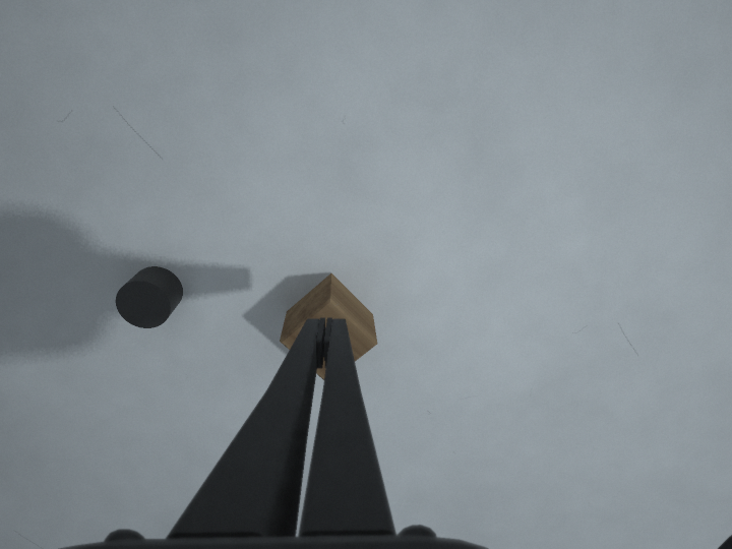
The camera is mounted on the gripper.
- closest to cam between the spot at (711, 454) and the cap at pixel (149, 297)?
(A) the spot at (711, 454) (B) the cap at pixel (149, 297)
- B
- depth from camera for the spot at (135, 320)
(A) 183 millimetres (B) 93 millimetres (C) 47 millimetres (D) 362 millimetres
- A
- What's the camera-distance offset of the spot at (722, 478) beyond the spot at (145, 134)?
(A) 88 millimetres (B) 145 millimetres
- A
- I'd like the distance from the camera to the block at pixel (336, 306).
(A) 66 millimetres (B) 173 millimetres (C) 107 millimetres
- B
- Can you tell how far the spot at (671, 398) is from the camera?
(A) 372 millimetres (B) 235 millimetres
- B
